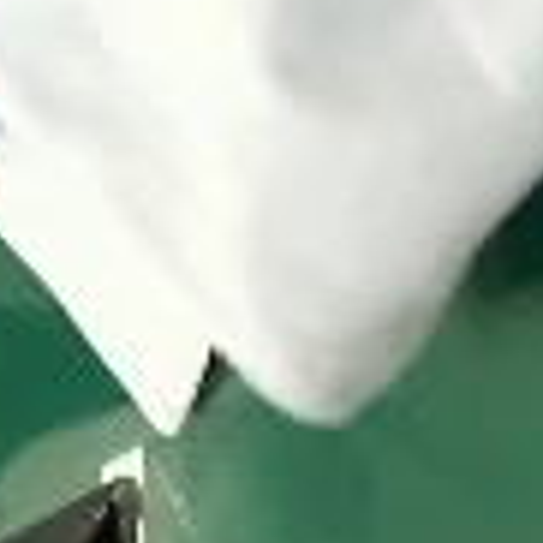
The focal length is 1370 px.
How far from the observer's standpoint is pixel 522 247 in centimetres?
27.0

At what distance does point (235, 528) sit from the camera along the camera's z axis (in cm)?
36.3

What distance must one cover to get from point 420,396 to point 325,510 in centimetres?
5.0

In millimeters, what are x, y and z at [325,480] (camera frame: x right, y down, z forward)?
(13, 51, 331)

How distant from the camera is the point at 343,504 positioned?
328 millimetres

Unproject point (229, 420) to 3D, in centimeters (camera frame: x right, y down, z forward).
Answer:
(-1.1, 3.9, 35.2)

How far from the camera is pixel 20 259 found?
40.8 cm

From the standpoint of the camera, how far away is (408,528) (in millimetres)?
314

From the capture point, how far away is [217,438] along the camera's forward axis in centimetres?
35.7

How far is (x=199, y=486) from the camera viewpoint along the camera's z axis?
37.0cm

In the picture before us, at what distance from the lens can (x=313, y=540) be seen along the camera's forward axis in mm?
341

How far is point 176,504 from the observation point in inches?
14.98

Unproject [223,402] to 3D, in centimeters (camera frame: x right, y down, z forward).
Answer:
(-1.2, 3.4, 35.2)
